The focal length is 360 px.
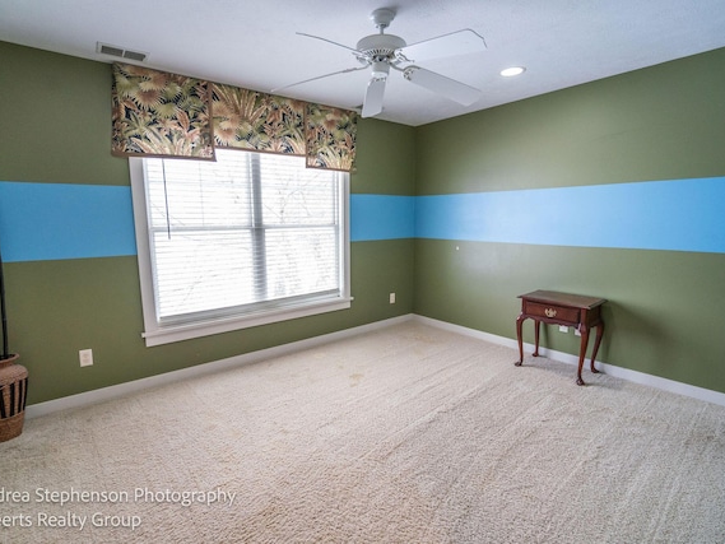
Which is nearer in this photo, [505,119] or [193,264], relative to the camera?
[193,264]

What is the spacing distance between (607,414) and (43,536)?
10.6 ft

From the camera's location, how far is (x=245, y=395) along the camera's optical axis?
2.78 metres

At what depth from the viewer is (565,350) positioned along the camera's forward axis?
3455 millimetres

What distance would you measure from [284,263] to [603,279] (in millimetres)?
2857

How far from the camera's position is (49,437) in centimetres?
219

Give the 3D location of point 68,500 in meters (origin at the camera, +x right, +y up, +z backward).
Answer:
(-1.45, -1.12, -1.73)

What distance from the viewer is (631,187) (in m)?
2.97

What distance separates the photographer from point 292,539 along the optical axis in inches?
61.0

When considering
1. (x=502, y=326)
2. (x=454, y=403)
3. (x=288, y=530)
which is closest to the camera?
(x=288, y=530)

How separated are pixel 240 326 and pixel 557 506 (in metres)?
2.62

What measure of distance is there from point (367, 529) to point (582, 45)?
306cm

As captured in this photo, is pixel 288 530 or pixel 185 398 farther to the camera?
pixel 185 398

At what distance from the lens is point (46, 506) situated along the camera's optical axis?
66.4 inches

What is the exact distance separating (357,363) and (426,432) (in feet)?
3.85

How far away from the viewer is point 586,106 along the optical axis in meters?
3.15

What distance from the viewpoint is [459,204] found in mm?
4163

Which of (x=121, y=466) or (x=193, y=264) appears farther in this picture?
(x=193, y=264)

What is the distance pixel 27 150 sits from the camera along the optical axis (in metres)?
2.26

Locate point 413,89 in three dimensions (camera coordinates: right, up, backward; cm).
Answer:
(43, 155, -312)

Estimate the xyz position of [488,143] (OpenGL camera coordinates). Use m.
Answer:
(1.30, 1.33, -3.83)

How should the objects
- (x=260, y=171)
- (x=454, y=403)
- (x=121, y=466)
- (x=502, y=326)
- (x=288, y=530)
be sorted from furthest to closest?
(x=502, y=326) > (x=260, y=171) > (x=454, y=403) > (x=121, y=466) > (x=288, y=530)

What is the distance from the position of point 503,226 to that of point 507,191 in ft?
1.13
